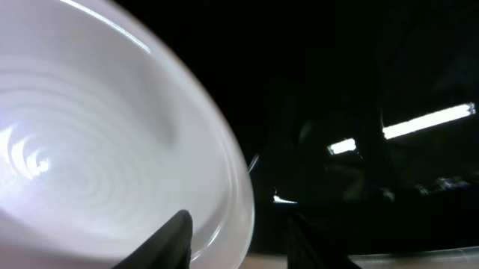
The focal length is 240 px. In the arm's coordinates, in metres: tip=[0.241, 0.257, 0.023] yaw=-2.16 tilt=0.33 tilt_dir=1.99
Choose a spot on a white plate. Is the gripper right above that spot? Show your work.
White plate: at (120, 153)
Where the gripper would land: (251, 154)
Gap right in the image ≈ -0.065 m
Gap up in the image ≈ 0.000 m
Image right, in the arm's axes = (cos(yaw), sin(yaw)) = (cos(-2.16), sin(-2.16)) = (-0.556, -0.831)
Image up, in the arm's axes = (-sin(yaw), cos(yaw)) = (0.831, -0.556)
Move = gap right × image right + gap up × image up = -0.065 × (-0.556, -0.831) + 0.000 × (0.831, -0.556) = (0.036, 0.054) m
New position = tip + move = (0.241, 0.257) + (0.036, 0.054) = (0.277, 0.311) m
Distance to move = √(0.036² + 0.054²) = 0.065 m
Lined up (within 0.02 m)? 0.065 ≥ 0.02, so no
